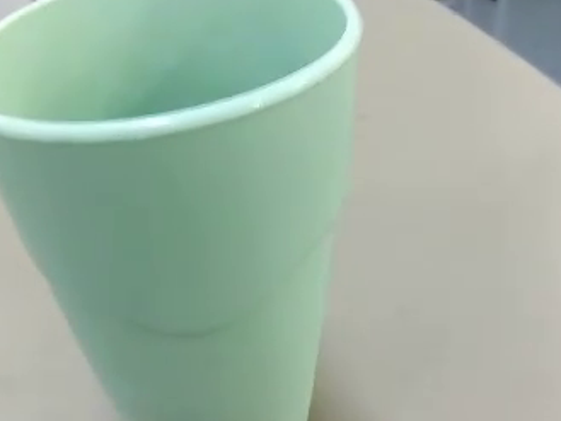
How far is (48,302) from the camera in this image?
280 mm

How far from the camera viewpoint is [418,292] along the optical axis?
0.28 metres

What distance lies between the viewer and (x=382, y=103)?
0.41 metres

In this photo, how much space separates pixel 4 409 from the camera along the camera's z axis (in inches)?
9.13

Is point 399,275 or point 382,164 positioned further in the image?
point 382,164

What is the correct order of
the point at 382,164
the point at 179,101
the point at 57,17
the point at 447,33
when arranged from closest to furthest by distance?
the point at 57,17, the point at 179,101, the point at 382,164, the point at 447,33

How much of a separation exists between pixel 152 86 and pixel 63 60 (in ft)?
0.09

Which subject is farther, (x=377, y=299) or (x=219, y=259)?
(x=377, y=299)

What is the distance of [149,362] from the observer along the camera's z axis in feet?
0.46

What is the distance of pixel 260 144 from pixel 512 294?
0.693 feet

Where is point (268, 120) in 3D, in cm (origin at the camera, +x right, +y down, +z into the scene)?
(-0.2, -1.5, 10.3)

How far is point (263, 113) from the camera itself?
102 millimetres

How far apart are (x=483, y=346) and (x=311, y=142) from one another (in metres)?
0.18

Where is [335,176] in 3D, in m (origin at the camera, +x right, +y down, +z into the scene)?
(0.011, -0.007, 0.130)

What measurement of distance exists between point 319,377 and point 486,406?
0.07m

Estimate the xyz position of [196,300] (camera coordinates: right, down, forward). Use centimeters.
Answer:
(-1.7, 1.8, 12.4)

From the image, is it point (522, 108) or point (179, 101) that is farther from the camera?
point (522, 108)

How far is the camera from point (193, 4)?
0.529 feet

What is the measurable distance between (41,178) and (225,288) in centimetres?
4.4

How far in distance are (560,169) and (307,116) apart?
0.30 m

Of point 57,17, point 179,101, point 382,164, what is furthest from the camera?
point 382,164

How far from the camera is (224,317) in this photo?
0.429ft

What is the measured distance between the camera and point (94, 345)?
0.14 m
